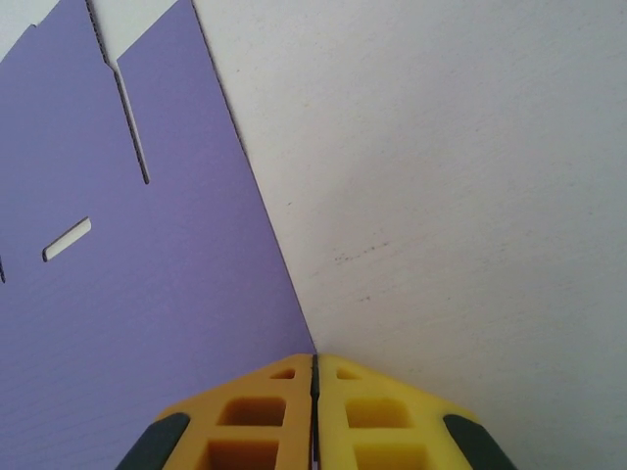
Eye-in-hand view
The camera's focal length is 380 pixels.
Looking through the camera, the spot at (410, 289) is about 3 inches away.
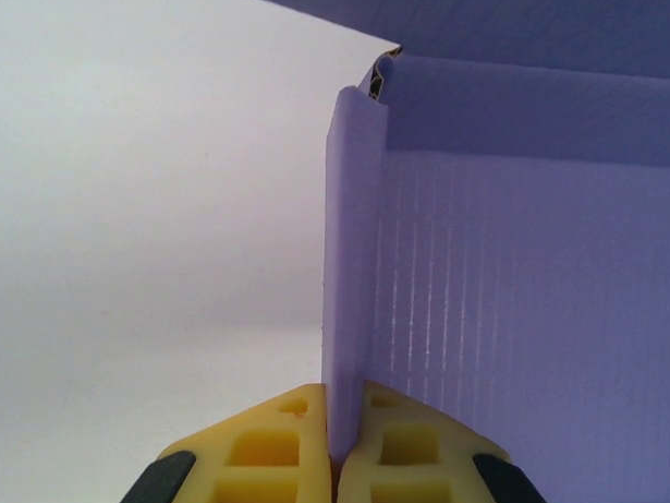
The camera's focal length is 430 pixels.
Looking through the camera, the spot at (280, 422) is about 3 inches away.
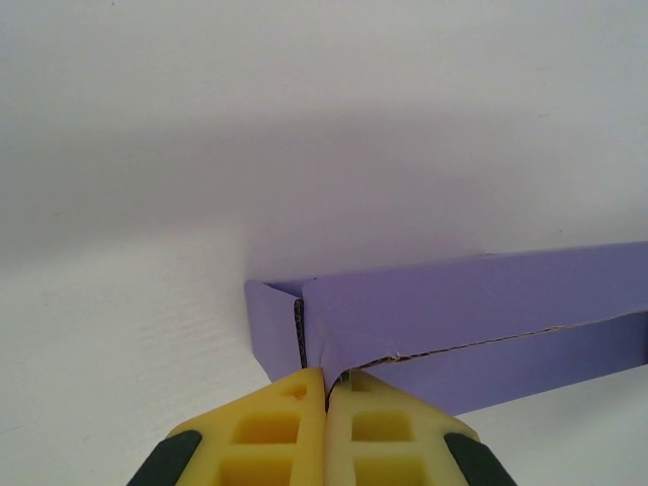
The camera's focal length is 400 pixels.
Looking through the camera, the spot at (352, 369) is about 3 inches away.
